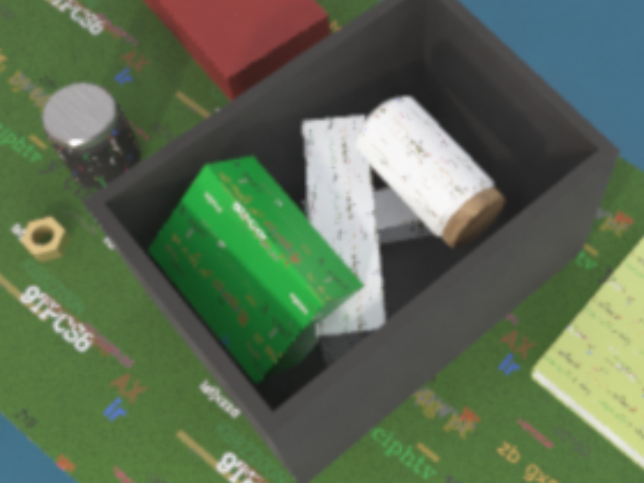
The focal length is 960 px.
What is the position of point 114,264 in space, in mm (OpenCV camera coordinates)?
(-217, 24, 1053)

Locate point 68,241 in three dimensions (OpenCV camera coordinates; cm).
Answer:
(-26.7, -0.1, 106.6)

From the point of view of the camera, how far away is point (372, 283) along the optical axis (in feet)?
2.761

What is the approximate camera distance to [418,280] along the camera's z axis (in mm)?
1009

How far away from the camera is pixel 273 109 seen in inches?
35.11

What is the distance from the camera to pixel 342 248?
858 millimetres

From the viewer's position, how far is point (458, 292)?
794 millimetres

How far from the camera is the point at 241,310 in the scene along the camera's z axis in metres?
0.847

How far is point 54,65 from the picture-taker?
1166 millimetres

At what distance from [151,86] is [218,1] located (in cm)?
12.7

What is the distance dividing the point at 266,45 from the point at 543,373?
18.55 inches

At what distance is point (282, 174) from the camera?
3.267ft

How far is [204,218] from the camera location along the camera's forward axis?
851 millimetres

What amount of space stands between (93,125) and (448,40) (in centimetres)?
37.0

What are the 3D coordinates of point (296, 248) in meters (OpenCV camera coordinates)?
(-0.021, 0.006, 0.825)
